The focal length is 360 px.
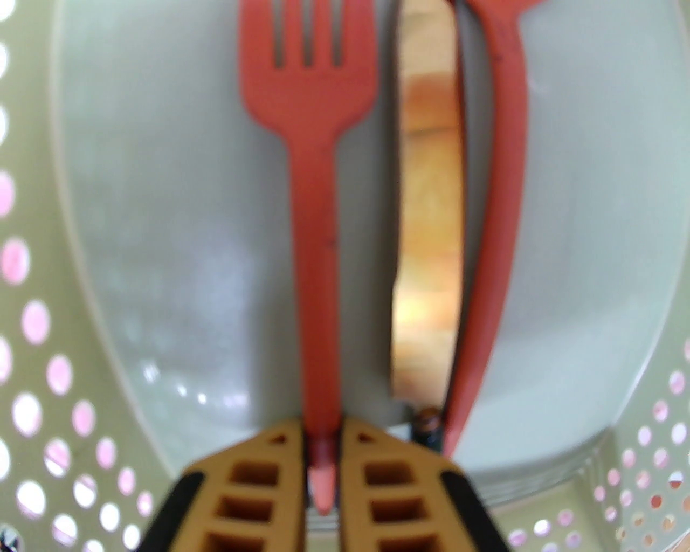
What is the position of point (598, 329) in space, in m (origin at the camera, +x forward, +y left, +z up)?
(0.082, -0.083, -0.021)

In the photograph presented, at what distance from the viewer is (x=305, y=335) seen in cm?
6.9

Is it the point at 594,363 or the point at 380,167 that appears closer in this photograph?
the point at 380,167

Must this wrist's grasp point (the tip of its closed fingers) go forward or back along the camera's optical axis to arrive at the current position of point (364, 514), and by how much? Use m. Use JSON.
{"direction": "back", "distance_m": 0.041}

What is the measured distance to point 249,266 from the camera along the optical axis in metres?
0.07

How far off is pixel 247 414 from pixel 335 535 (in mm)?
89

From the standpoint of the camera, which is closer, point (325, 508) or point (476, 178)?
point (476, 178)

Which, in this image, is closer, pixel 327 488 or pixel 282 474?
pixel 282 474

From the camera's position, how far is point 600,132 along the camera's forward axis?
6.1 cm

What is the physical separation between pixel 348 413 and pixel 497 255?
0.06 meters

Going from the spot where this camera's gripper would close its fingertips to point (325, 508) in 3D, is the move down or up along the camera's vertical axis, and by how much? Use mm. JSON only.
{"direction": "down", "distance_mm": 29}

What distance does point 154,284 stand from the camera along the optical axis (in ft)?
0.25

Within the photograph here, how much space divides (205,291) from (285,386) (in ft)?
0.10

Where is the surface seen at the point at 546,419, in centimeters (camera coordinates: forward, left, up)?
(9.6, -7.7, -5.5)

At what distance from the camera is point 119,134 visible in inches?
2.48

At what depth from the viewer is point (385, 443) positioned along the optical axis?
0.07 metres

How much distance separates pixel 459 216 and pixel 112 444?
0.356 ft

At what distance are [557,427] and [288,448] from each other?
100 mm

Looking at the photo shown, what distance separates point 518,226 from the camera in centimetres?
6.6

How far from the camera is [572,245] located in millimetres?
72

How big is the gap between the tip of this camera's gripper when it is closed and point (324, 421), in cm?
1.7

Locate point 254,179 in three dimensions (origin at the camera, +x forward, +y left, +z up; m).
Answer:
(0.068, 0.013, 0.016)

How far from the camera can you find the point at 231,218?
0.07 meters

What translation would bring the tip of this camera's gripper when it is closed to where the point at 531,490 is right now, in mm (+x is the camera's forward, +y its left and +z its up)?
(28, -96, -61)
